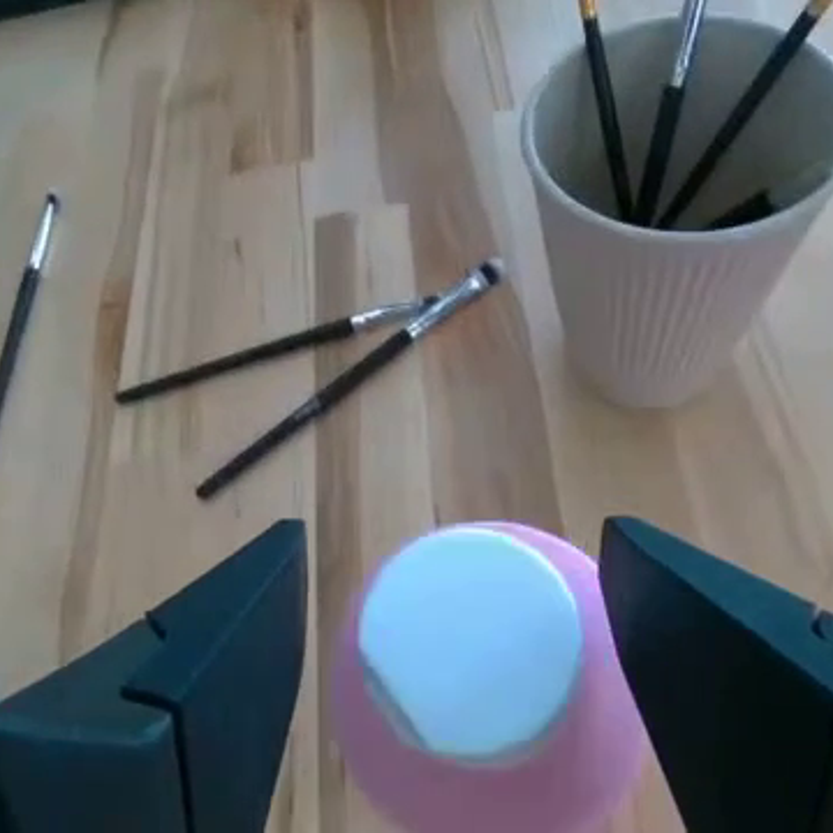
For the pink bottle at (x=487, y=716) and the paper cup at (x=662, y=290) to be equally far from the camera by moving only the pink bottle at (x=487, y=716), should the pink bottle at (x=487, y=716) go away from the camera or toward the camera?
Away from the camera

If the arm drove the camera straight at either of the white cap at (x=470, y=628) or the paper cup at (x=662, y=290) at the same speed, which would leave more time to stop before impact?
The paper cup

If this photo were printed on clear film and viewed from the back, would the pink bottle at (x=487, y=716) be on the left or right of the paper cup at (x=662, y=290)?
Right

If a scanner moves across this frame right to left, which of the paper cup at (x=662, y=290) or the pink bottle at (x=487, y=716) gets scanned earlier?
The paper cup

